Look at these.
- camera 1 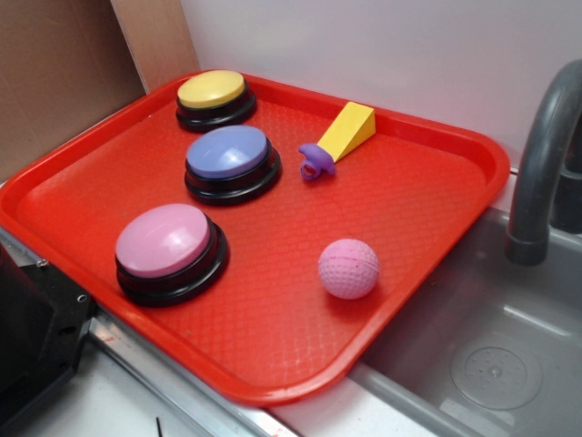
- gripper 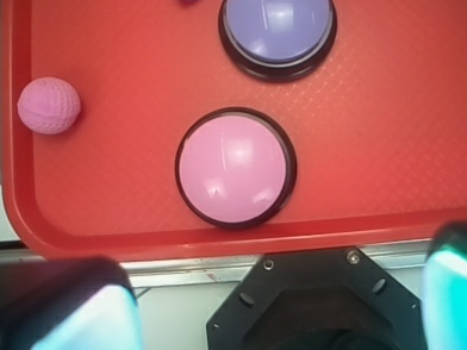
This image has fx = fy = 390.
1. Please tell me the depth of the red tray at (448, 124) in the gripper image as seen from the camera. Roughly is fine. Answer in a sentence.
Relative to the camera, the red tray at (448, 124) in the gripper image sits at a depth of 297 millimetres.
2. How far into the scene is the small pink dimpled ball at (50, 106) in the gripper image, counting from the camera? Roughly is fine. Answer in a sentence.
Seen from the camera, the small pink dimpled ball at (50, 106) in the gripper image lies at a depth of 266 millimetres.
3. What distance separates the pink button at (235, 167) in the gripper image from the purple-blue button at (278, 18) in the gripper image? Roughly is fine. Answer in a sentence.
Measured in 3D, the distance from the pink button at (235, 167) in the gripper image to the purple-blue button at (278, 18) in the gripper image is 106 millimetres.
